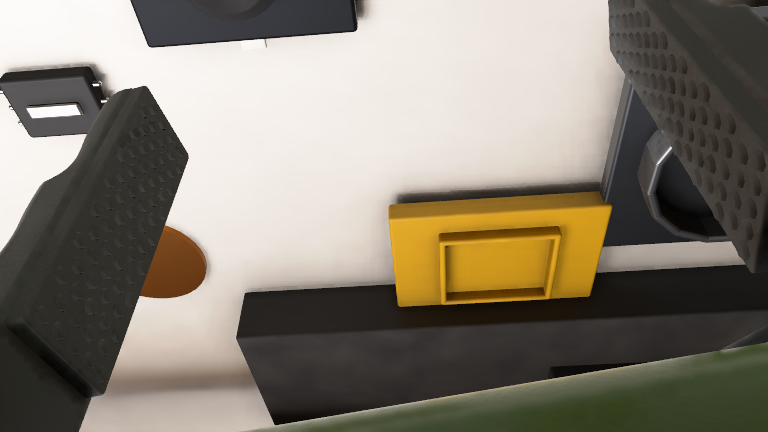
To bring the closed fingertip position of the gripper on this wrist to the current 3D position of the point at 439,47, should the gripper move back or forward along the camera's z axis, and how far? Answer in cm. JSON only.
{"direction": "forward", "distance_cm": 16.2}

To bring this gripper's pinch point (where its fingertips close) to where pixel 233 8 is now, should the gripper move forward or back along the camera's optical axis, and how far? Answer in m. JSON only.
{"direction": "forward", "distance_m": 0.115}

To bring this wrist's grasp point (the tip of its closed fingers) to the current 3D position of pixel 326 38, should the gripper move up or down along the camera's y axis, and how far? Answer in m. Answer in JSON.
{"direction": "up", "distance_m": 0.053}

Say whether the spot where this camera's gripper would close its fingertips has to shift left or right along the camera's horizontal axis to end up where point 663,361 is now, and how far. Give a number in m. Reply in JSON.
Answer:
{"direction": "right", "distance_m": 0.024}

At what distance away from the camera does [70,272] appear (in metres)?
0.104

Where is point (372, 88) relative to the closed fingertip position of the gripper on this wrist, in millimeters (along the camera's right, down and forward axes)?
(-4, -32, 179)

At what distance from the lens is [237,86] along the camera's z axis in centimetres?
31.9

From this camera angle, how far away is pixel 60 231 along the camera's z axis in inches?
4.21

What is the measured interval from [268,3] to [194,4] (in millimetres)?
31

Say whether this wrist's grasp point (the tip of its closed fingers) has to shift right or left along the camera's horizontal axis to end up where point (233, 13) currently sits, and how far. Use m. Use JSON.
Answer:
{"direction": "left", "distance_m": 0.061}

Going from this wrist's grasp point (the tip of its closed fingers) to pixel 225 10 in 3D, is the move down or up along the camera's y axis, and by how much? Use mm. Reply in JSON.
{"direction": "up", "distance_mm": 52}

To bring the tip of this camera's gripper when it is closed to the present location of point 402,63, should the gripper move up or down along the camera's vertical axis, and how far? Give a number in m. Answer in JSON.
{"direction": "up", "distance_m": 0.043}

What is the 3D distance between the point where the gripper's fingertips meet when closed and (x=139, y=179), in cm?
5.8

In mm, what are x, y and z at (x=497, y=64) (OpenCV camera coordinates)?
(57, -77, 311)

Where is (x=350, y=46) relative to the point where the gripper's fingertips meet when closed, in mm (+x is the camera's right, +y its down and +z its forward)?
(-15, -50, 161)

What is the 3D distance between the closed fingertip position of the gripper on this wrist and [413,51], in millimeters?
171

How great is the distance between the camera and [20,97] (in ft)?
1.022

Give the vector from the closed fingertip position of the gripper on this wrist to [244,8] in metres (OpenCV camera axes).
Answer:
(-0.056, -0.053, 0.115)
